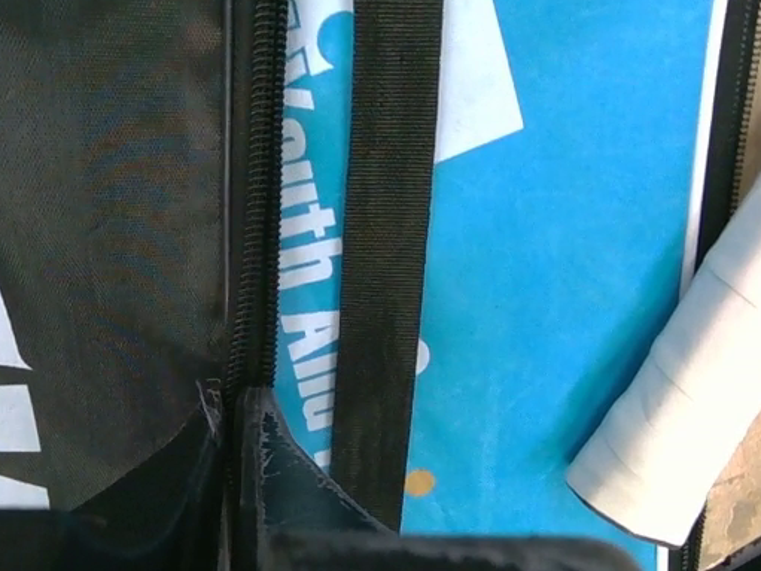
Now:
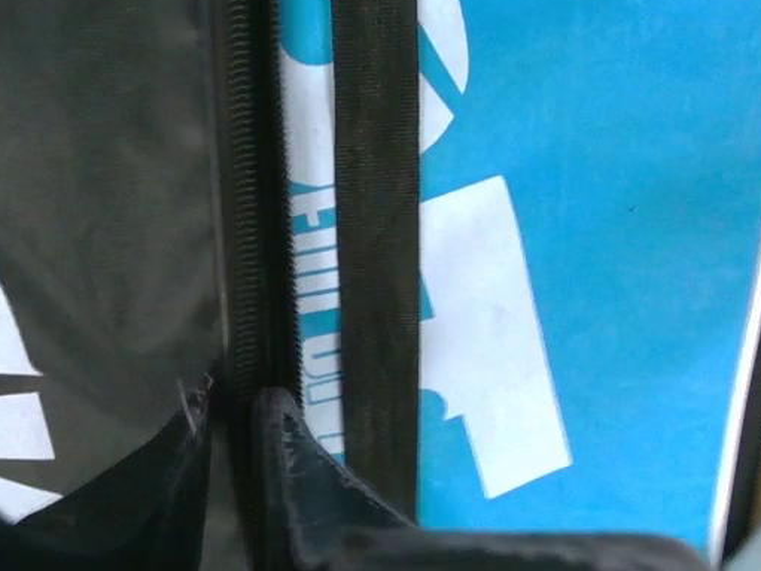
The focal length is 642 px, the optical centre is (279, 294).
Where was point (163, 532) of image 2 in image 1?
on the gripper
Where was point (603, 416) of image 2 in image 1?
[558, 59]
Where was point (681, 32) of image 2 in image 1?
out of view
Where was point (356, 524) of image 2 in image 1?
on the gripper
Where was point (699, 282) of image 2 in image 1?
out of view
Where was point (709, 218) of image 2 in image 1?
out of view
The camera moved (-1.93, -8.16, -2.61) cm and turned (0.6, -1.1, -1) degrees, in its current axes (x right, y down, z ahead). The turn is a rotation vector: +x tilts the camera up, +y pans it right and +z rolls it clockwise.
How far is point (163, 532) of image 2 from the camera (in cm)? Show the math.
Same point in image 1: it moves with the camera, so can't triangulate
Depth ≈ 7.2 cm
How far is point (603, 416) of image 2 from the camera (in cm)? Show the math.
Same point in image 1: (558, 59)
Lens distortion: small
Corrected for the turn = (558, 59) rotated by (-0.6, 1.1, 1) degrees = (576, 70)
Parallax in y = 70 − 416 = -346 px
Pixels from centre = 70 − 294 = -224 px
Depth = (focal length × move down − pixels from centre × move ahead) ÷ parallax = (642 × (-8.16) − (-224) × (-2.61)) ÷ (-346) = (-5238.72 − 584.64) ÷ (-346) = -5823.36 ÷ (-346) = 16.8 cm
